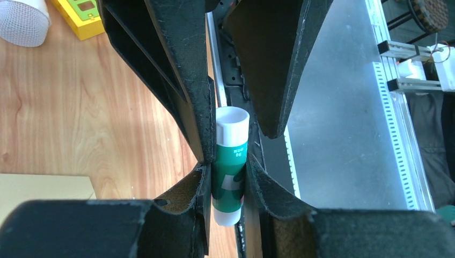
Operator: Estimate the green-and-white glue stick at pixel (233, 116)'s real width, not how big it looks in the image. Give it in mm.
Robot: About 15 mm across.
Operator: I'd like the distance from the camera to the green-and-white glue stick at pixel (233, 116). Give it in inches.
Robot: The green-and-white glue stick at pixel (233, 116) sits about 4 in away.
